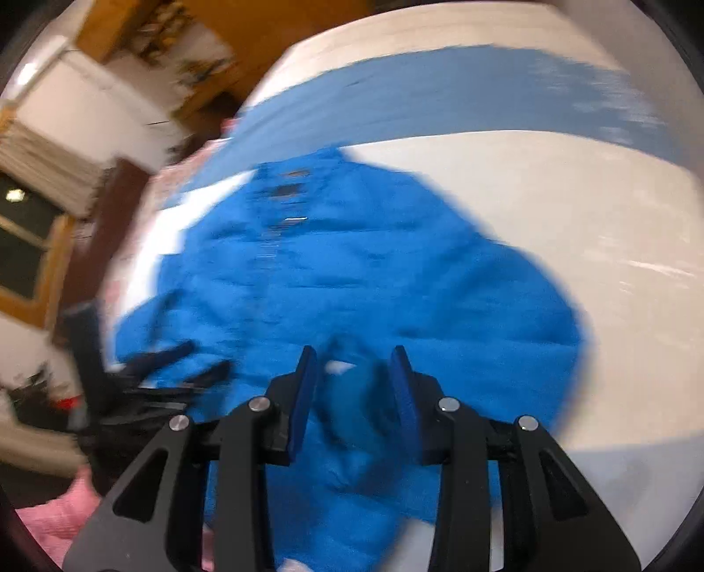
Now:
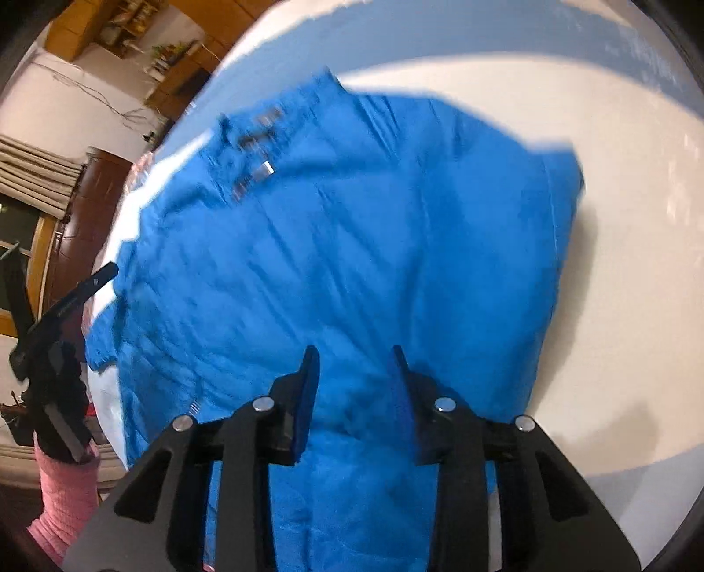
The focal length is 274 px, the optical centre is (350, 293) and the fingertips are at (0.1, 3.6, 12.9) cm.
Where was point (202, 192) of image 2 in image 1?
[241, 228]
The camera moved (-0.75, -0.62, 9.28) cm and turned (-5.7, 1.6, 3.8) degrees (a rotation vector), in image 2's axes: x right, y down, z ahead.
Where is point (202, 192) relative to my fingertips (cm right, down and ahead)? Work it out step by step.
Same point in image 1: (241, 228)
Lens distortion: too large to triangulate
Depth: about 26.1 cm
Right of the camera: about -16.7 cm
Down from the camera: about -11.4 cm
Offset = (right, down, depth) - fingertips = (-16.7, -11.4, 26.1) - (0.1, 3.6, 12.9) = (-16.8, -15.0, 13.2) cm
Between the fingers? no
